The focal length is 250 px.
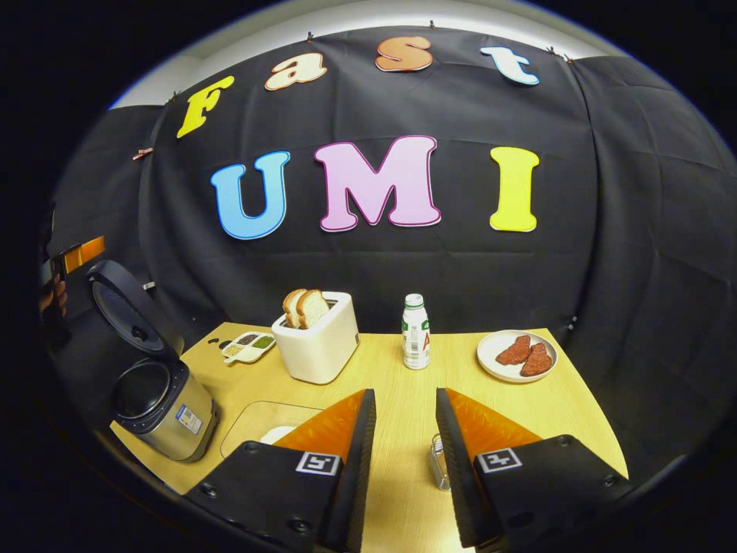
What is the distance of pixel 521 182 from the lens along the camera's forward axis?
647 millimetres

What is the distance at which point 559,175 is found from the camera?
603mm

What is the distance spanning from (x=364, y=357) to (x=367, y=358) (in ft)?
0.03

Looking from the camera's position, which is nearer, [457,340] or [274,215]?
[457,340]

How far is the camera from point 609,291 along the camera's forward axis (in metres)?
0.56

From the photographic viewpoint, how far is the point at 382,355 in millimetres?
646

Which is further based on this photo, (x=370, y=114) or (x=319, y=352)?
(x=370, y=114)

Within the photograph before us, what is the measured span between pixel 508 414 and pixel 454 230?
61.3 cm

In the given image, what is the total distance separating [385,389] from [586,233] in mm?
926

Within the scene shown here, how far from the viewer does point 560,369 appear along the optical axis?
1.391ft

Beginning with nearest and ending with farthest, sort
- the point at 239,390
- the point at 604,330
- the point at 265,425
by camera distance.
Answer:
1. the point at 265,425
2. the point at 239,390
3. the point at 604,330

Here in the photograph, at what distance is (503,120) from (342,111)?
548 millimetres

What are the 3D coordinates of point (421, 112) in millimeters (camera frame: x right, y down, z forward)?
(149, -613, 626)

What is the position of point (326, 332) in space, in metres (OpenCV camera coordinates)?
(-0.095, 0.140, 0.529)

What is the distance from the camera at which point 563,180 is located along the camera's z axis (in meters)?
0.61

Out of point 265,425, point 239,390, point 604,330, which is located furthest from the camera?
point 604,330

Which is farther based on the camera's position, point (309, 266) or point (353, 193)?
point (309, 266)

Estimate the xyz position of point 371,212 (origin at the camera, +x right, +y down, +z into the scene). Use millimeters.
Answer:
(5, -230, 759)

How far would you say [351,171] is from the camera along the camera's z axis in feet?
2.37

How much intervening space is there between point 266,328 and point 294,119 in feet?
2.75

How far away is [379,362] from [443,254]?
16.87 inches

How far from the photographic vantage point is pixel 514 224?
69.9 cm

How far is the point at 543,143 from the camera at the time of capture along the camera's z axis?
1.891 feet
